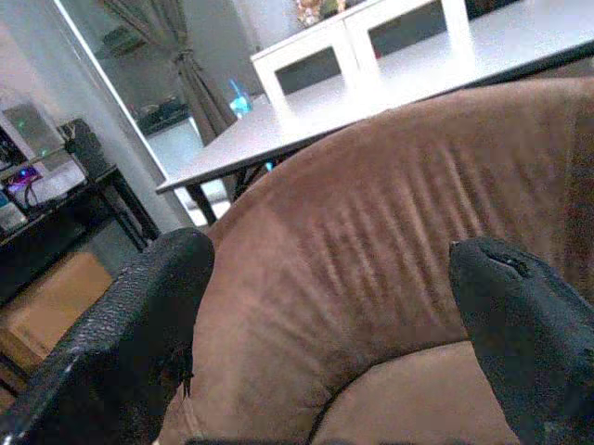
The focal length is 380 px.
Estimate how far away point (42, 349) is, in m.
1.49
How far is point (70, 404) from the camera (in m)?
0.06
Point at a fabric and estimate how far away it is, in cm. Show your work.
Position in the image: (329, 287)
Edge pixels: (318, 142), (420, 350)
Size in pixels = √((420 − 318)² + (350 − 142)²) = 232 px
Real size ≈ 40.5 cm
Distance from the camera = focal length × real size ÷ size in pixels = 380 × 40.5 ÷ 232 = 66.3 cm
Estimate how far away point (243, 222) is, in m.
0.64
